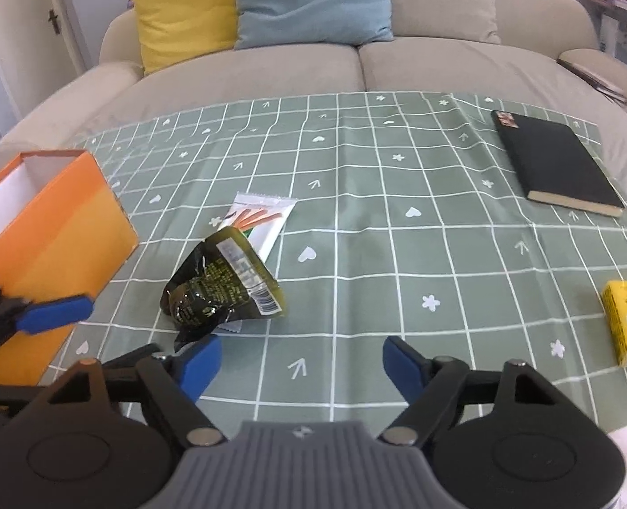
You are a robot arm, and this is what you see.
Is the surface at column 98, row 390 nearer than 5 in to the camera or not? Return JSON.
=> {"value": true}
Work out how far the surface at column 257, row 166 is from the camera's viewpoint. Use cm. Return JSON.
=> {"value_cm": 37.6}
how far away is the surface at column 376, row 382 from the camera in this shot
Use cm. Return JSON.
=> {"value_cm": 19.4}
